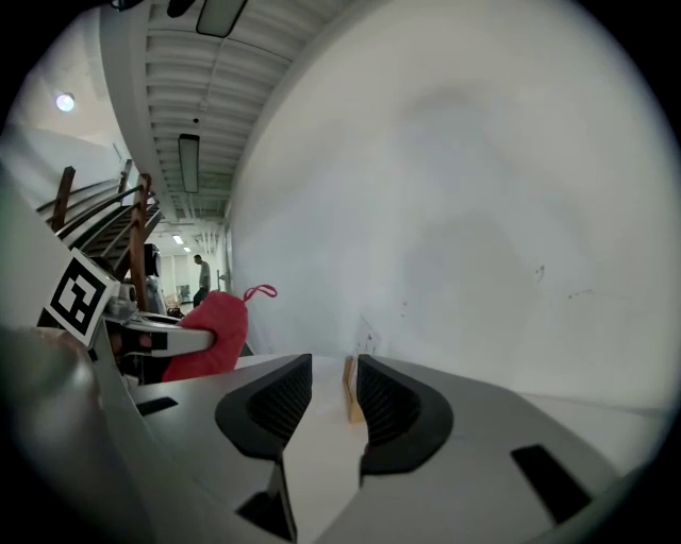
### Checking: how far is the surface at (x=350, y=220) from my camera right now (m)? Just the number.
0.403

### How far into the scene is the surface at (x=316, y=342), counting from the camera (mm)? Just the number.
583

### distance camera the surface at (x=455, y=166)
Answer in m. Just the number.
0.209

